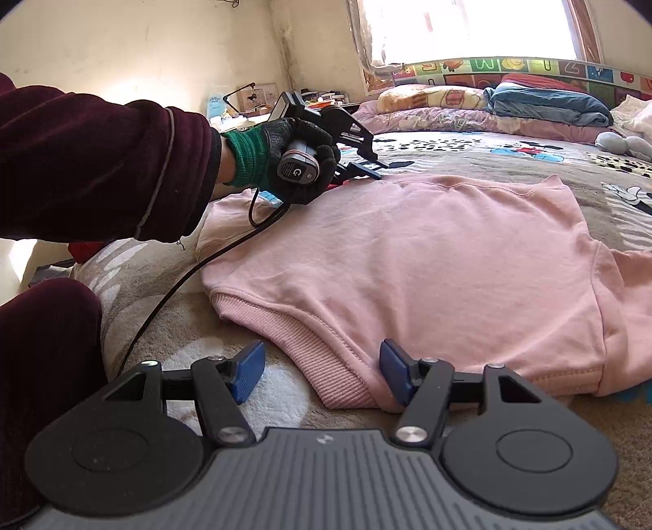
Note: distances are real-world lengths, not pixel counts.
The distance of pixel [202, 76] from pixel [285, 206] is about 196 cm.
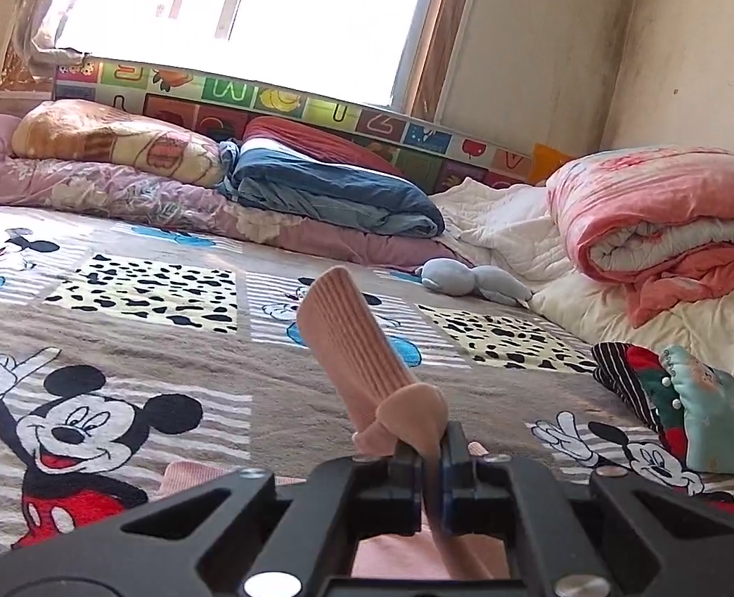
The distance of pixel [609, 306] from pixel [84, 174] is about 121 cm.
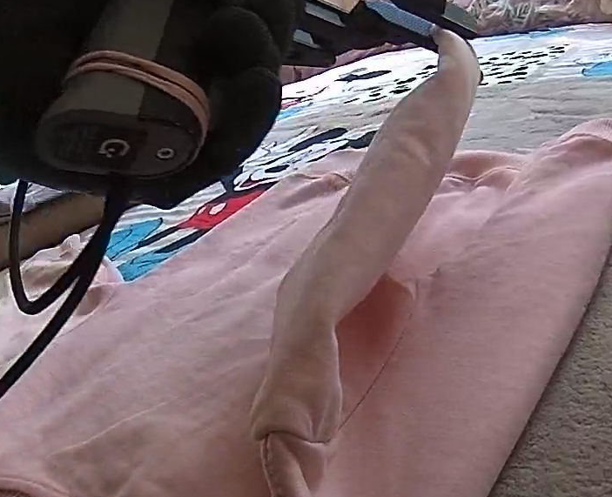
The distance of pixel [567, 433] from pixel [133, 230] is about 45 cm.
